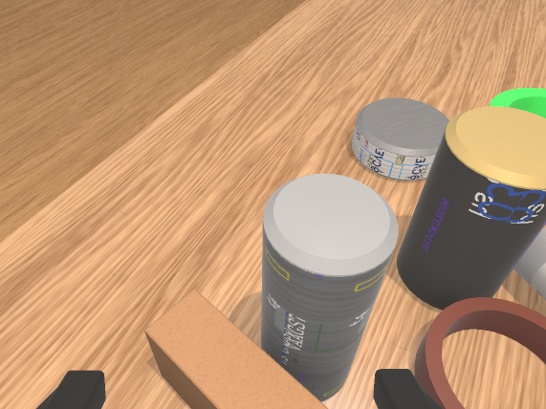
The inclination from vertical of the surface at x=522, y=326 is 0°.
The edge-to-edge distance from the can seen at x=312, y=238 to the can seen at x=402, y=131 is 0.15 meters.
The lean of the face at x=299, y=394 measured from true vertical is 90°.
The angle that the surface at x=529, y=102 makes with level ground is 90°.
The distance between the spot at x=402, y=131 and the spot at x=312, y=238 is 0.24 meters.
